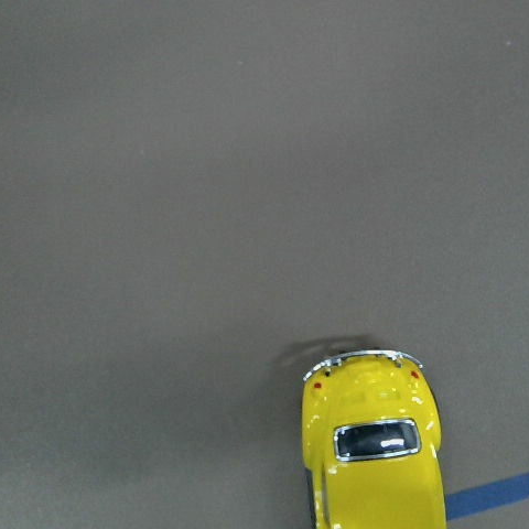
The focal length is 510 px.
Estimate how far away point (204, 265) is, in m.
0.18
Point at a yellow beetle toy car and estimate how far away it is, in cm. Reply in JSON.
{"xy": [370, 424], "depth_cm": 15.6}
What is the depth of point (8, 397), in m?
0.18
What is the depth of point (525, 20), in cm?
18.5
